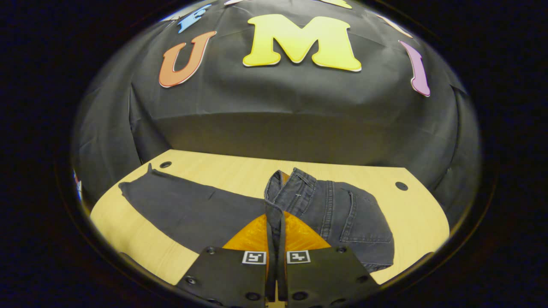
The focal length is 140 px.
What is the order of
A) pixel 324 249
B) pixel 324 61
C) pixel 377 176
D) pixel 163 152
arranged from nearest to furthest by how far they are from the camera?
pixel 324 249 → pixel 324 61 → pixel 377 176 → pixel 163 152

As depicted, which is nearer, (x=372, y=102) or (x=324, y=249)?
(x=324, y=249)

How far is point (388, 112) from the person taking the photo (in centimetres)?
33.7

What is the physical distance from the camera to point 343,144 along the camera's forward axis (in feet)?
1.477

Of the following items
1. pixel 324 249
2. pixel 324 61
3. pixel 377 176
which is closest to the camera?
pixel 324 249

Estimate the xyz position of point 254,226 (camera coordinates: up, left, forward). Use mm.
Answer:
(-69, 18, 107)

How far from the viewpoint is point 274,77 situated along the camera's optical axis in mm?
361

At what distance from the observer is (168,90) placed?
15.26 inches

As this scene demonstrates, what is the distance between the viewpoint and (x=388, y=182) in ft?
1.187

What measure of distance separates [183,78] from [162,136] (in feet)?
1.522

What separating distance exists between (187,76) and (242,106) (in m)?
0.292

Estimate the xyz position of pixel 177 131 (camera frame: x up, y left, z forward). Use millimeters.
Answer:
(135, 451, 507)

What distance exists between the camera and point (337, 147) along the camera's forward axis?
18.08 inches

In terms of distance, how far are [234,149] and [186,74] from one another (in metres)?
0.422

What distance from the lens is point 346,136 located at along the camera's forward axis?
42.9 centimetres

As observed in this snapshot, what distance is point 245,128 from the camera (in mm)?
462

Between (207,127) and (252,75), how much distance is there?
0.277m

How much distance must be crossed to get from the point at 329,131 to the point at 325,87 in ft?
0.545

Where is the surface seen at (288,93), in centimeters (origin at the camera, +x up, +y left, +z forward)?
(22.3, -4.3, 38.2)

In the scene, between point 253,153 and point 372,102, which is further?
point 253,153

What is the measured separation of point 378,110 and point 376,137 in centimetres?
12.0

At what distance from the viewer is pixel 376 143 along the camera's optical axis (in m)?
0.420
